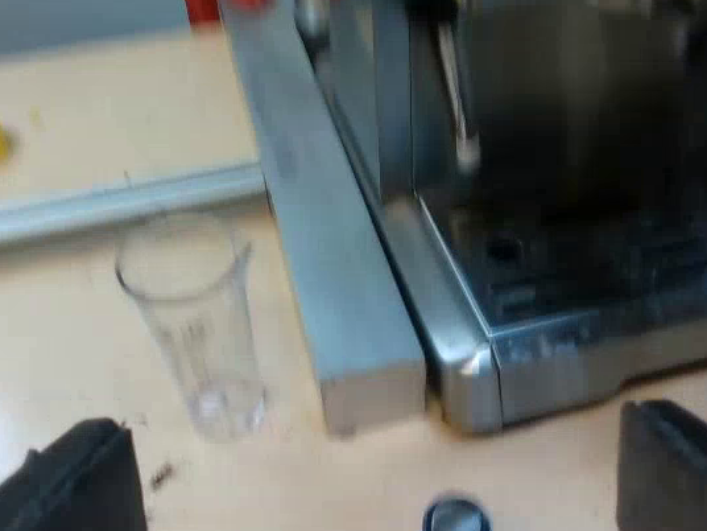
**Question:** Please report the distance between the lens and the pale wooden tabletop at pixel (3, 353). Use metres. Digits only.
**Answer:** 0.451

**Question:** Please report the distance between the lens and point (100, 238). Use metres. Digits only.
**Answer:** 0.512

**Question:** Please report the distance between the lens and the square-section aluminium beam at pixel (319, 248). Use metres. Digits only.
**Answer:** 0.429

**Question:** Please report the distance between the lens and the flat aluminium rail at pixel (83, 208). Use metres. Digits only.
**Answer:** 0.505

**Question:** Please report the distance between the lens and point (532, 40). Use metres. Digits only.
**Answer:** 0.401

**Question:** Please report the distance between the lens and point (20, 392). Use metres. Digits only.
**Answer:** 0.428

